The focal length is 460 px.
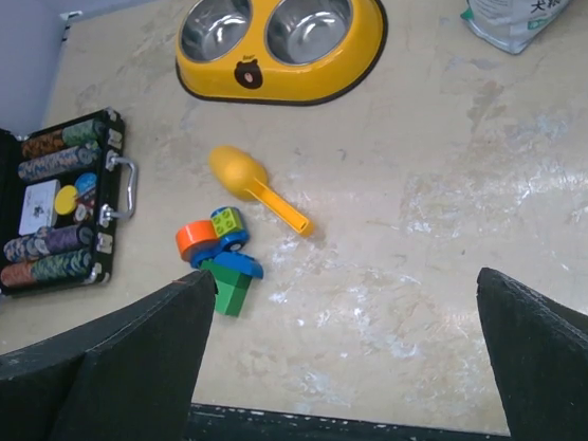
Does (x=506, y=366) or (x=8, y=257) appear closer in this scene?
(x=506, y=366)

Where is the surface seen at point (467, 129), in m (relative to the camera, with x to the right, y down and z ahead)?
(0.219, -0.115, 0.557)

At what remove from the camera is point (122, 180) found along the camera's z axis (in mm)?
797

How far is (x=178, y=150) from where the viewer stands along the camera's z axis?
0.768 metres

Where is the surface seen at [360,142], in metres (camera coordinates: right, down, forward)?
(0.091, -0.107, 0.622)

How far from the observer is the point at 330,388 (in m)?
0.546

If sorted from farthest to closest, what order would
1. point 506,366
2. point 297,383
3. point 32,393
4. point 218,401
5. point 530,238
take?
point 218,401 → point 297,383 → point 530,238 → point 506,366 → point 32,393

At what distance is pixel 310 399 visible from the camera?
553 mm

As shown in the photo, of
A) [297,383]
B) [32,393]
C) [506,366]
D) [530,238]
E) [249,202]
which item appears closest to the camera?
[32,393]

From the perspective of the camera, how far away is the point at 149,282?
2.350ft

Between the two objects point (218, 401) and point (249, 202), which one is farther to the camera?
point (249, 202)

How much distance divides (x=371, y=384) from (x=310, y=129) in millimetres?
357

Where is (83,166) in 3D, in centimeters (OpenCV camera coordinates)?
(-35.0, -9.0, 81.1)

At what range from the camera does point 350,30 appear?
2.059 feet

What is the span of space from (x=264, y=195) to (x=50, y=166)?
0.422m

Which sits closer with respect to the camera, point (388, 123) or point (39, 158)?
point (388, 123)

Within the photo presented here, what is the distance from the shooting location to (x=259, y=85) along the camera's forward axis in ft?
2.285

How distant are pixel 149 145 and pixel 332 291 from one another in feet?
1.392

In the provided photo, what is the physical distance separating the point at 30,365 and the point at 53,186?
2.796ft

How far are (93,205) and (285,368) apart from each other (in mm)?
424

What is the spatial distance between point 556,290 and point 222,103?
1.828 feet

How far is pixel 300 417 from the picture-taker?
551 mm

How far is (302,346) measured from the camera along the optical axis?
0.576 metres
